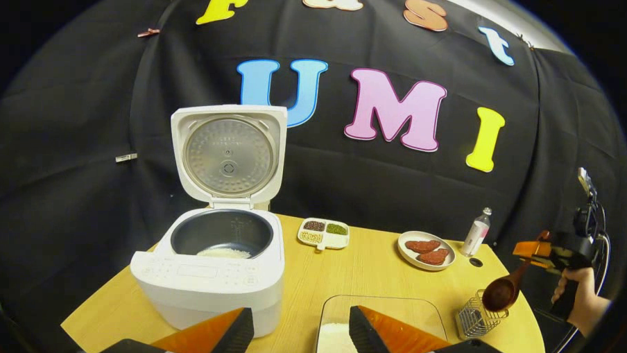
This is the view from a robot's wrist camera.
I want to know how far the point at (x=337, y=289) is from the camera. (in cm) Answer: 45.5 cm
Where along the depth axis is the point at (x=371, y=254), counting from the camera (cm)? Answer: 61.5 cm
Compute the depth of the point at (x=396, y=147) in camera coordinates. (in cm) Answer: 77.2 cm
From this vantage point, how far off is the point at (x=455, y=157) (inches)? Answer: 29.2 in
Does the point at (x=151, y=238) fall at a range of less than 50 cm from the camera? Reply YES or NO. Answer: NO
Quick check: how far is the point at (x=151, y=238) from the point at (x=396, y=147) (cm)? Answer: 120.6 cm
